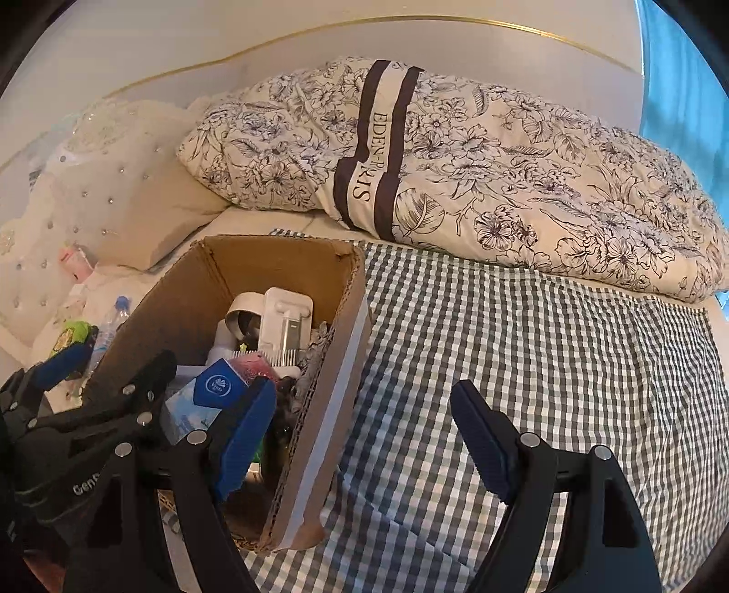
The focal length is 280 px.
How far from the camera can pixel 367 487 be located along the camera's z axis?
0.239 meters

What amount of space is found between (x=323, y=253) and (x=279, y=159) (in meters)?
0.383

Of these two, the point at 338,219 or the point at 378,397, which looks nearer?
the point at 378,397

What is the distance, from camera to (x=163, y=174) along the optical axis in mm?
655

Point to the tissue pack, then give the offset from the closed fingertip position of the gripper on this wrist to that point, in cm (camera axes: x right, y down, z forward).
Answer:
[214, 392], offset (-12.0, 3.3, 6.5)

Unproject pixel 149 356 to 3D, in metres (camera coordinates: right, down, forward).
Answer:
(-0.240, 0.057, 0.244)

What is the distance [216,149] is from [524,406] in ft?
2.753

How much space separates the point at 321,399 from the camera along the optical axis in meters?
0.181

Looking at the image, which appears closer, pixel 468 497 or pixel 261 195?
pixel 468 497

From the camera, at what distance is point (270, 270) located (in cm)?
32.1

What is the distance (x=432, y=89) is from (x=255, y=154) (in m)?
0.486

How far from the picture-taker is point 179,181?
2.096 ft

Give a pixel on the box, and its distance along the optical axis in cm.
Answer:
[346,347], 23.1 cm

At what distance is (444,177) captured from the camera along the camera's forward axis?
525mm

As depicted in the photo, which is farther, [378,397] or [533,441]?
[378,397]

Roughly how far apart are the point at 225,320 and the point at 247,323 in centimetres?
3.7

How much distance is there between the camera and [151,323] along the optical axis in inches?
9.71

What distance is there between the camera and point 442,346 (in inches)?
13.76

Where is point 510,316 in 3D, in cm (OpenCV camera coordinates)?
(21.4, 1.5, 37.2)
